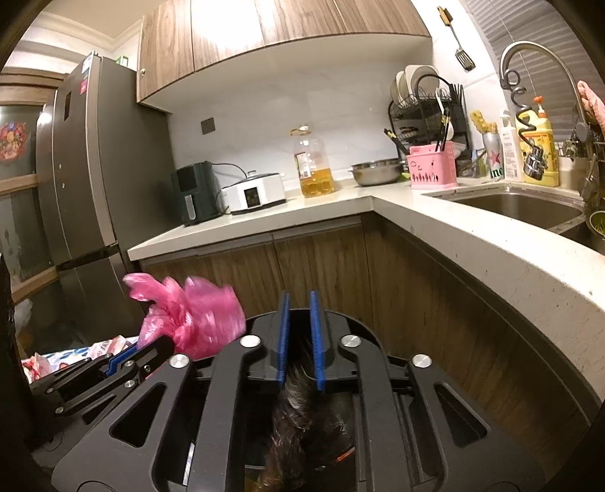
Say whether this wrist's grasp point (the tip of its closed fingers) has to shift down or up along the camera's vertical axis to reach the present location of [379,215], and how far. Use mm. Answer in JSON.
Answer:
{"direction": "up", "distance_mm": 116}

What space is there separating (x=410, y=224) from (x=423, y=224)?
57 mm

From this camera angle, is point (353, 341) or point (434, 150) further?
point (434, 150)

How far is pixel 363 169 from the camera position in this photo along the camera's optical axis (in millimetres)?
996

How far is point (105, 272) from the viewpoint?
0.69 m

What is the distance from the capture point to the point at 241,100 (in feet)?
3.68

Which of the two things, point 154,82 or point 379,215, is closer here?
point 379,215

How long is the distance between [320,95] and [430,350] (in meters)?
1.27

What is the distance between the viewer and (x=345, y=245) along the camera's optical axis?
742 mm

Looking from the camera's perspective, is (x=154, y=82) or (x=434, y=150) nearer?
(x=434, y=150)

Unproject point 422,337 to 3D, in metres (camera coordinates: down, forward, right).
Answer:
(0.225, 0.446, 0.285)

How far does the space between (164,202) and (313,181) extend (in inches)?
32.03

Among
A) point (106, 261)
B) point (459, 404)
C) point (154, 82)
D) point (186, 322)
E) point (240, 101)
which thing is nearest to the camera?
point (459, 404)

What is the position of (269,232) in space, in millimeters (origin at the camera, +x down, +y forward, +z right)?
(-29, 743, -97)

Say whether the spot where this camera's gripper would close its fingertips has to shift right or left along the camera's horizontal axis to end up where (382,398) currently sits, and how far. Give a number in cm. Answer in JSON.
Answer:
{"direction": "right", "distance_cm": 2.4}

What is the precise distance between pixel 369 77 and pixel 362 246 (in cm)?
102.7

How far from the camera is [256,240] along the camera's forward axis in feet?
2.47

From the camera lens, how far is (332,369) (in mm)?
72

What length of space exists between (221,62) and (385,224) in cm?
98.2

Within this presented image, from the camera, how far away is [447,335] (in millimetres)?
318

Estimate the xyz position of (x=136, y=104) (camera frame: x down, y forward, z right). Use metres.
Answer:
(-0.721, 0.820, -0.862)

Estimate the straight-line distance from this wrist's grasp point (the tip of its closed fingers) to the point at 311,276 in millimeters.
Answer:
652

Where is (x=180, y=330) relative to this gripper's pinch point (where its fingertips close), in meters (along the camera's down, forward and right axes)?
(0.032, 0.020, -0.093)

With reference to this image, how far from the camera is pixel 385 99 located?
1075 mm

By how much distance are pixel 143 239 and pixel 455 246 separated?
113.0 cm

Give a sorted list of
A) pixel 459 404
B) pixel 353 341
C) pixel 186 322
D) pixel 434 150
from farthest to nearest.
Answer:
pixel 434 150
pixel 186 322
pixel 353 341
pixel 459 404

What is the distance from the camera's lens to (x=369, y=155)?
3.842ft
